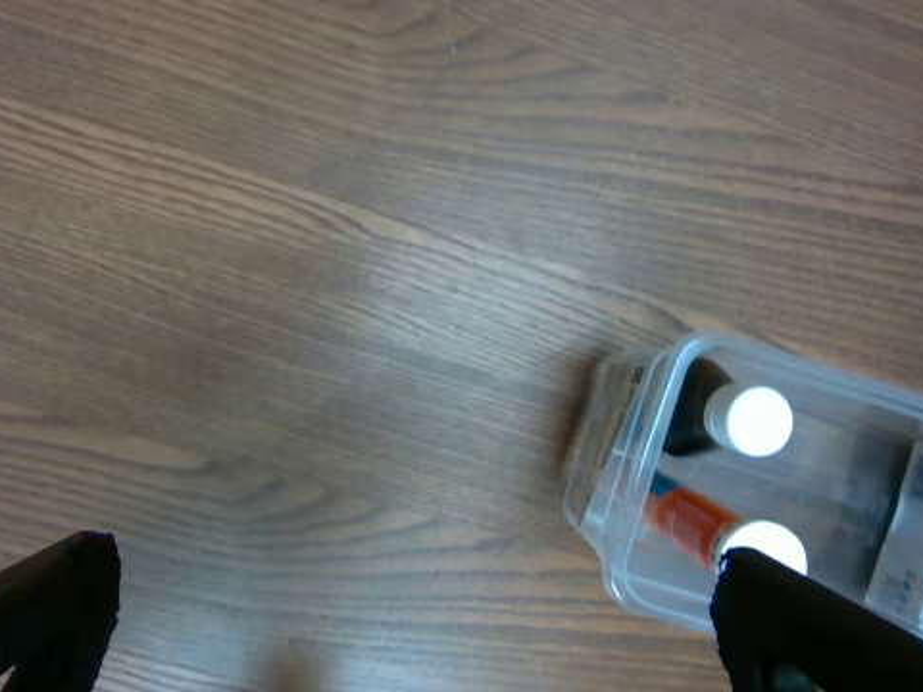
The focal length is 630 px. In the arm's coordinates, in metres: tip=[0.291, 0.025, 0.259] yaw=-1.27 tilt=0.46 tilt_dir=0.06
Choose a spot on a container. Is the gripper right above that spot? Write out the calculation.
Container: pixel (820, 489)
Going straight down, the gripper lands at: (359, 400)
Error right in the picture: about 0.290 m
Error up in the picture: about -0.057 m
Picture right, in the arm's axes = (cos(yaw), sin(yaw)) = (cos(-1.27), sin(-1.27)) = (0.296, -0.955)
Picture up, in the arm's axes = (-sin(yaw), cos(yaw)) = (0.955, 0.296)
Move = error right * picture right + error up * picture up = 0.290 * (0.296, -0.955) + (-0.057) * (0.955, 0.296) = (0.031, -0.294) m
Target = tip + move = (0.291, 0.025) + (0.031, -0.294) = (0.322, -0.269) m
Distance to move = sqrt(0.031^2 + (-0.294)^2) = 0.296 m
Lined up (within 0.02 m)? 0.296 >= 0.02, so no
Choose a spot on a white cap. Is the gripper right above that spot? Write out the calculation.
White cap: pixel (747, 420)
Going straight down, the gripper lands at: (359, 400)
Error right in the picture: about 0.160 m
Error up in the picture: about 0.003 m
Picture right, in the arm's axes = (cos(yaw), sin(yaw)) = (cos(-1.27), sin(-1.27)) = (0.296, -0.955)
Picture up, in the arm's axes = (-sin(yaw), cos(yaw)) = (0.955, 0.296)
Move = error right * picture right + error up * picture up = 0.160 * (0.296, -0.955) + 0.003 * (0.955, 0.296) = (0.050, -0.152) m
Target = tip + move = (0.291, 0.025) + (0.050, -0.152) = (0.341, -0.127) m
Distance to move = sqrt(0.050^2 + (-0.152)^2) = 0.160 m
Lined up (within 0.02 m)? 0.160 >= 0.02, so no
